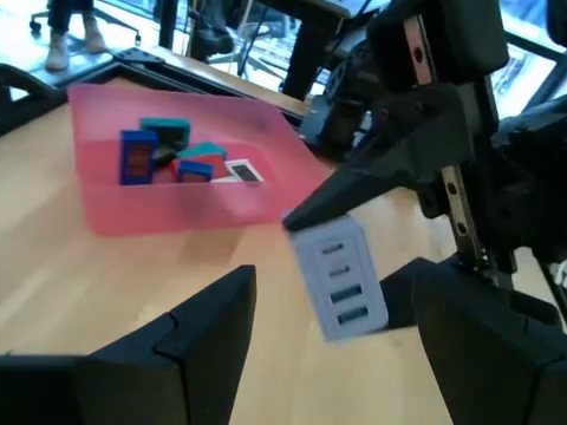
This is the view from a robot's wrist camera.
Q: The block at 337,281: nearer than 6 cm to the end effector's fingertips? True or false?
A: True
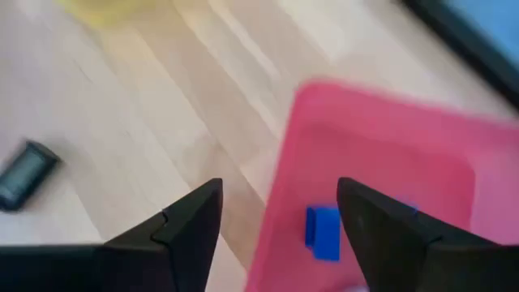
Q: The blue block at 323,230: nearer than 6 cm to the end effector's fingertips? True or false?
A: False
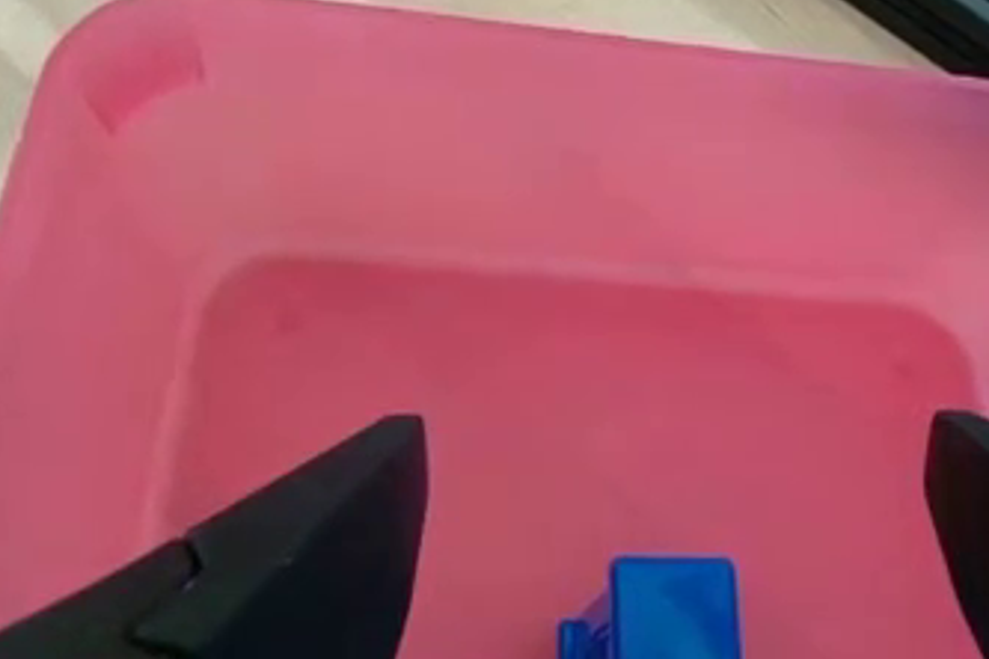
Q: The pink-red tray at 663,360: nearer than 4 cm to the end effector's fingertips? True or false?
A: False
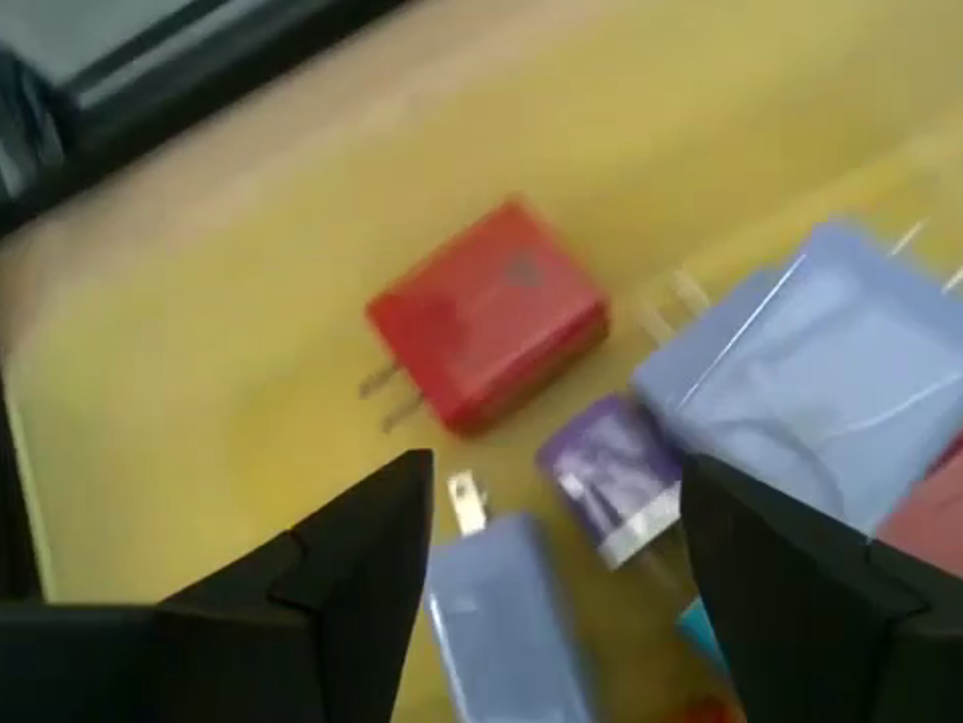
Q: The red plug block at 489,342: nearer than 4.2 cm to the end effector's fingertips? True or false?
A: False
